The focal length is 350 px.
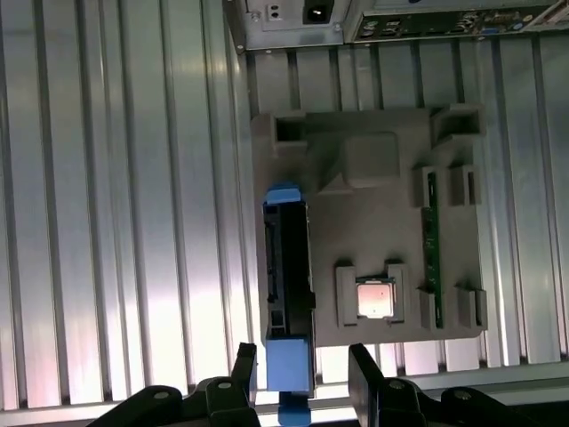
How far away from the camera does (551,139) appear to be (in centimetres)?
33.9

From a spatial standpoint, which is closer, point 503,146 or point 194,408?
point 194,408

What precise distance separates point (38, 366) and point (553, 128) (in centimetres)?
54.3

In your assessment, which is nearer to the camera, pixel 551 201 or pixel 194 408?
pixel 194 408

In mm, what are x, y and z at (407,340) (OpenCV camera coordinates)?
(114, 114, 324)

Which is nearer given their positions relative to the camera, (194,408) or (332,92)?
(194,408)

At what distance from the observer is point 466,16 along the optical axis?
29.4 centimetres

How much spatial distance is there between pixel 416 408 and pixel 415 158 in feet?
0.890

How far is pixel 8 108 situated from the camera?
1.077 ft

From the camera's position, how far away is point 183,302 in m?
0.330

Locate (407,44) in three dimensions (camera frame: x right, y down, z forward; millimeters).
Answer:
(119, -167, 337)

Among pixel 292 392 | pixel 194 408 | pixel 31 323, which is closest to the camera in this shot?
pixel 194 408

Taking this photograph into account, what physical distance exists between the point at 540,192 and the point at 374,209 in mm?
167

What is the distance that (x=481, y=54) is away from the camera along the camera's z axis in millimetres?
339

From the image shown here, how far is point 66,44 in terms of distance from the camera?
1.084 ft

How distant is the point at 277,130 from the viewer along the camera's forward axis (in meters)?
0.297

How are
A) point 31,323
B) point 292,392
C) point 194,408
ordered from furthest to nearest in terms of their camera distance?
point 31,323 > point 292,392 > point 194,408

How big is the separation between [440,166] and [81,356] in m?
0.382

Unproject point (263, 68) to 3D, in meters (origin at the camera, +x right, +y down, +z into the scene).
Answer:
(-0.020, -0.142, 0.334)

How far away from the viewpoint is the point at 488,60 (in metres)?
0.339

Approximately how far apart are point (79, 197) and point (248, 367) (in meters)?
0.281

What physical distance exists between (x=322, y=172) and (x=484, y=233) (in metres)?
0.168

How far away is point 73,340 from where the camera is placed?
1.074 feet
